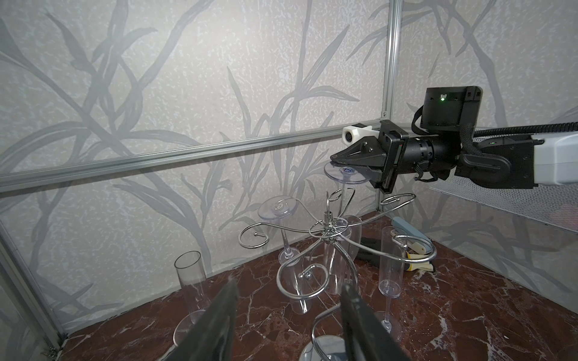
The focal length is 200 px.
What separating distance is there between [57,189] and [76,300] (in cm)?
29.6

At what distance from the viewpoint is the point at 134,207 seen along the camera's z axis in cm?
55.9

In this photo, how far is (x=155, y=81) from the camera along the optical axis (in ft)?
1.68

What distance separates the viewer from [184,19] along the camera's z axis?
507 millimetres

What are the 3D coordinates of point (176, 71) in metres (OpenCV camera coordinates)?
(-0.290, -0.264, 0.527)

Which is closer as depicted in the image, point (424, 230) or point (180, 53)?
point (180, 53)

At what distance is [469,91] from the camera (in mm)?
280

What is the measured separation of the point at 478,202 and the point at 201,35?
0.87 meters

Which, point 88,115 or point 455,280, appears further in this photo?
point 455,280

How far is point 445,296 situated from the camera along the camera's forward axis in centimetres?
54.0

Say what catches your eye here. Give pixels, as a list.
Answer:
- wine glass (344, 173)

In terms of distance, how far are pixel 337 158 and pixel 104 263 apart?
678 millimetres

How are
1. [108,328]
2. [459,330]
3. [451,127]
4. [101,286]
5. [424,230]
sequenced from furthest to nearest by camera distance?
1. [424,230]
2. [101,286]
3. [108,328]
4. [459,330]
5. [451,127]

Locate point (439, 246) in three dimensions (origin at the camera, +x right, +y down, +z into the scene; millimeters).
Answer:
(534, 219, 713)

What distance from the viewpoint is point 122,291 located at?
59.8 centimetres

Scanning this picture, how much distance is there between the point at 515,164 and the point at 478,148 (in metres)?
0.04

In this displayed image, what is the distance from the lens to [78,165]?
46.4cm

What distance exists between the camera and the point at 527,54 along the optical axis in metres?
0.52
